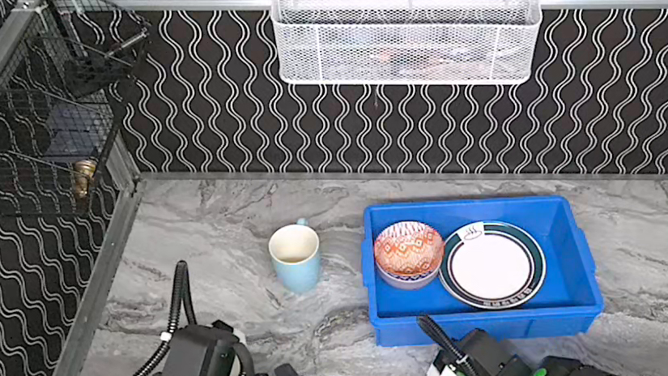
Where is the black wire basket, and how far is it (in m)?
(36, 134), 0.954 m
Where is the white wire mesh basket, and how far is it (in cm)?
(453, 44), 97.2 cm
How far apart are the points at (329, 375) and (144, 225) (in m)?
0.482
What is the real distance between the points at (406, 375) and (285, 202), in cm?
43.3
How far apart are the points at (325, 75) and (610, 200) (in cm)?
63.0
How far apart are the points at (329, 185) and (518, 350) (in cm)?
49.6
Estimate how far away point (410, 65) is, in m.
0.911
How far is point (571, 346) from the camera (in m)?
0.992
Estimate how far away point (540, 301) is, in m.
0.998
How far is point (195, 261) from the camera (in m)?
1.131
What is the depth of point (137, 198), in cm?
121.6
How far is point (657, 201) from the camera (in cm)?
118.6
